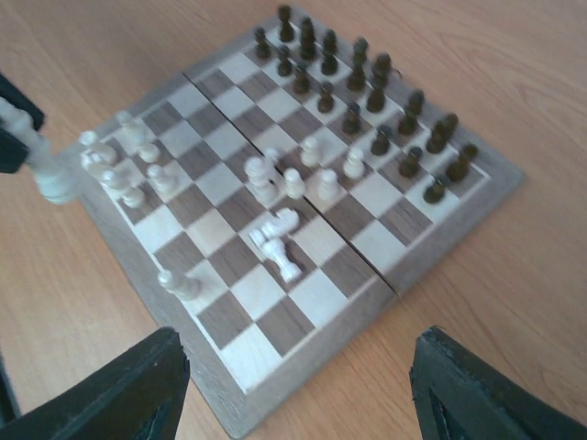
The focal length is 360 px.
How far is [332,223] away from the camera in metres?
0.275

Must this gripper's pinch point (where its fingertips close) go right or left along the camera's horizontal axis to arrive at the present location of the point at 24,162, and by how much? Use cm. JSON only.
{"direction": "left", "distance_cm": 11.5}

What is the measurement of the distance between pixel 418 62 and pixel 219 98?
8.08 inches

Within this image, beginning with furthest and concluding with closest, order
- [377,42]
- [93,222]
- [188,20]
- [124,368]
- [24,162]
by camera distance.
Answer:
[188,20], [377,42], [93,222], [24,162], [124,368]

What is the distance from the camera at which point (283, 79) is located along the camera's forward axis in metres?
0.337

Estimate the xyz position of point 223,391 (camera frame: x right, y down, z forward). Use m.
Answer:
(-0.046, 0.113, 0.234)

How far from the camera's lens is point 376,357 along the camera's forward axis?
0.258 m

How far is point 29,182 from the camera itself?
341 mm

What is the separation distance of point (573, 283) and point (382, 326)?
0.488 ft

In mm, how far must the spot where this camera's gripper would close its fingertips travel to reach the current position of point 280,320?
158

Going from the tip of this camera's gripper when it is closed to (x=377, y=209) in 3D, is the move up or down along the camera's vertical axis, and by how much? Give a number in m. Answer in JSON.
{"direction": "up", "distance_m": 0.041}

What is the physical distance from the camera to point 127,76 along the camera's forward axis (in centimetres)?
38.8

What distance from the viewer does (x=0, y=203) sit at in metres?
0.334

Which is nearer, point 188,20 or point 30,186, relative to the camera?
point 30,186

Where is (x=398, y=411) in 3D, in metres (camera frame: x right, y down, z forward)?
(0.071, 0.131, 0.244)

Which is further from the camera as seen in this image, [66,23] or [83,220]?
[66,23]

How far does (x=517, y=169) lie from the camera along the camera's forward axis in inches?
11.15

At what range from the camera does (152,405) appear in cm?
7.7

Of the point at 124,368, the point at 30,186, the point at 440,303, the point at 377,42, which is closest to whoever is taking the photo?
the point at 124,368

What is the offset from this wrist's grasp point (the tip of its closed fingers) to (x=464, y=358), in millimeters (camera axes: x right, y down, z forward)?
(33, -6, -25)

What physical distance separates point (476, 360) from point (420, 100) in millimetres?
239

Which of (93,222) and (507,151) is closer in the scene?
(93,222)

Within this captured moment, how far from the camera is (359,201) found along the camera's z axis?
280mm

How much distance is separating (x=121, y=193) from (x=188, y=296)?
0.315 ft

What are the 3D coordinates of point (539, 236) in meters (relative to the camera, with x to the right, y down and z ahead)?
(0.196, 0.014, 0.284)

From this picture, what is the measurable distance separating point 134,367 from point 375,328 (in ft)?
0.740

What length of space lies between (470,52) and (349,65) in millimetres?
134
